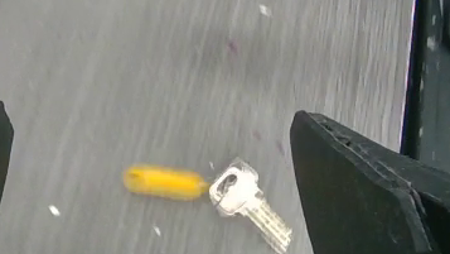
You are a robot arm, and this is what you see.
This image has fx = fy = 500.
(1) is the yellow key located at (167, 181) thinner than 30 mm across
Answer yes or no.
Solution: yes
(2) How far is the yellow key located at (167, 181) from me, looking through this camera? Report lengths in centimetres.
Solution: 28.8 cm
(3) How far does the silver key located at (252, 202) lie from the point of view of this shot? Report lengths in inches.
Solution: 11.2 in
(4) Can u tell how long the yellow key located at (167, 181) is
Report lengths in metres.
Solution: 0.050 m
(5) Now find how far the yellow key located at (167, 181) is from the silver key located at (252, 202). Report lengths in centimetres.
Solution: 5.1 cm
